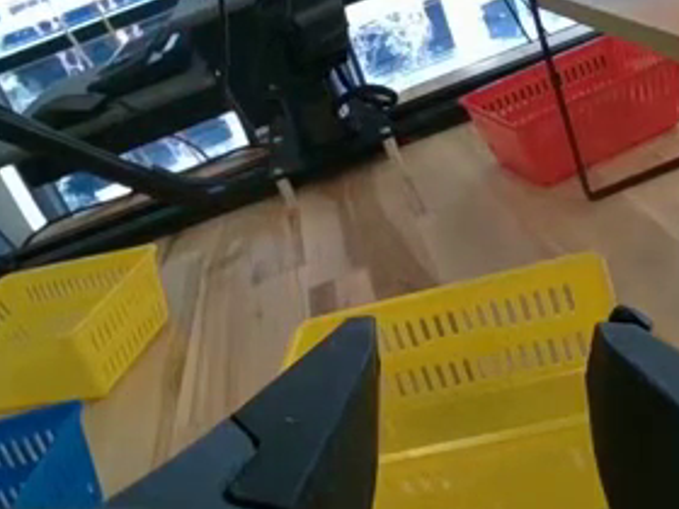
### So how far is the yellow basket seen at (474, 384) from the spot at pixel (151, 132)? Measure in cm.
84.9

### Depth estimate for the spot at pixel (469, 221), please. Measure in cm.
56.1

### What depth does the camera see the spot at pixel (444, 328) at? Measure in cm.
38.3

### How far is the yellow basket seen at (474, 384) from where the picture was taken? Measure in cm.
39.2

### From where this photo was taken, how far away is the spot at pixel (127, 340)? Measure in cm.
55.4

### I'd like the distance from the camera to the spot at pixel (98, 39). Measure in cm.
291.8

